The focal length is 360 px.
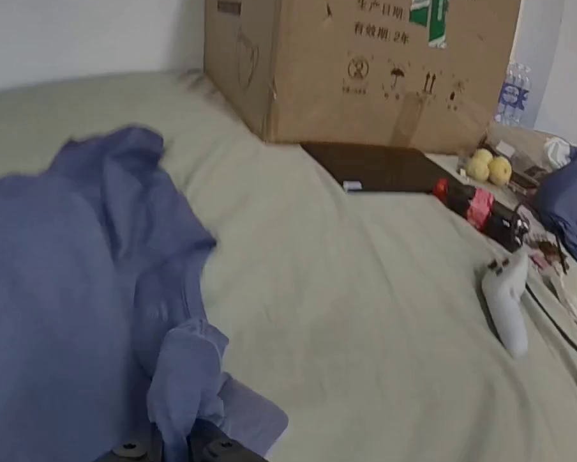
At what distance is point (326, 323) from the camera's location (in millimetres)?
306

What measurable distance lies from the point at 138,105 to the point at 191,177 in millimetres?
350

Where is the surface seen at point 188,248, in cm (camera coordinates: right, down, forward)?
(-9.1, 1.5, 32.4)

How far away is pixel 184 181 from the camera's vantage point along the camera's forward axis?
1.469ft

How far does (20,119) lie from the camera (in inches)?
22.63

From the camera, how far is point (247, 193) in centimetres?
45.0

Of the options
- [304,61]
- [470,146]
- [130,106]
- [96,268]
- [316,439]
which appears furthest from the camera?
[470,146]

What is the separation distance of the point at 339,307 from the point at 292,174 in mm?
247

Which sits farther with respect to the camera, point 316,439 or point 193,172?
point 193,172

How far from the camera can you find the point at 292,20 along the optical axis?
495mm

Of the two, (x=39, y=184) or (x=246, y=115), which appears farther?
(x=246, y=115)

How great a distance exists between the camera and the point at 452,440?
9.35 inches

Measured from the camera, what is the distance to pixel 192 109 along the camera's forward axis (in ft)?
2.273

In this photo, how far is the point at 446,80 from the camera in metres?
0.645

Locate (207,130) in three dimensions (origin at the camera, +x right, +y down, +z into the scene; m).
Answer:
(-0.134, -0.176, 0.605)

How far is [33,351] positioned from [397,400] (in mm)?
284

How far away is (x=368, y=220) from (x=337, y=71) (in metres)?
0.267

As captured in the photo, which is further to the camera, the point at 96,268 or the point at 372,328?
the point at 372,328

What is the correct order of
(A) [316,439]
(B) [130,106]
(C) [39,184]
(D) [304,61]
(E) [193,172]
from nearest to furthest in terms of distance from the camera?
(A) [316,439] < (C) [39,184] < (E) [193,172] < (D) [304,61] < (B) [130,106]

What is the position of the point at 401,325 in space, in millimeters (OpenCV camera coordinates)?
(107, 82, 322)

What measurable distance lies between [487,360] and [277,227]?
258mm

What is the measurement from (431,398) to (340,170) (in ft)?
1.198

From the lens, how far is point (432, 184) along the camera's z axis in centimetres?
59.0
